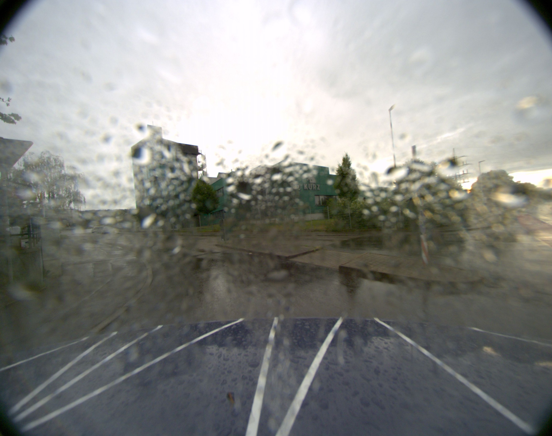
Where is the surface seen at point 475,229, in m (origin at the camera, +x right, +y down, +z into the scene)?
(14.92, 0.72, 14.60)

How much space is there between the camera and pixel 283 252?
27.9 feet

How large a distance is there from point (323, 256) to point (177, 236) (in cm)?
2027

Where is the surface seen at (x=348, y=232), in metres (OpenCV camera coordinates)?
(5.99, 1.02, 16.27)

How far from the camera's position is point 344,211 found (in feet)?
55.4

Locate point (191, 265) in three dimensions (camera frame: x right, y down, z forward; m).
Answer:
(-3.19, 1.69, 7.18)

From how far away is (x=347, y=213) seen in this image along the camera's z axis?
53.9 feet

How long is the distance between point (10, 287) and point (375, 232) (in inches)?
705

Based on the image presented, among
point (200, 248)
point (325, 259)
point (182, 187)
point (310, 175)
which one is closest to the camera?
point (325, 259)

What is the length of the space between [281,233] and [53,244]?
1433 centimetres

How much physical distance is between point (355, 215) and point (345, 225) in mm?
2048

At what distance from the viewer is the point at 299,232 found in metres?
17.2

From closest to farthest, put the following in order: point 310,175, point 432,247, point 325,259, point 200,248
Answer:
point 325,259, point 200,248, point 432,247, point 310,175

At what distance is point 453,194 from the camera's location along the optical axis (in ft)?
74.0

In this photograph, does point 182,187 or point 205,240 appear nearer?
point 205,240

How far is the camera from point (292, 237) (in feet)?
50.2

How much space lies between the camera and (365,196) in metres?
41.4

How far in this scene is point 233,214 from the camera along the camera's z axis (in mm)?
32284

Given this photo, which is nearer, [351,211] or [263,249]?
[263,249]

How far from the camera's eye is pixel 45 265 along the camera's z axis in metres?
4.98

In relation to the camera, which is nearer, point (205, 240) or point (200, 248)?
point (200, 248)

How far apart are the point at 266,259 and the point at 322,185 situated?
22.3 m

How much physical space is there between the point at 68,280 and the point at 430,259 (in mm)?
9320
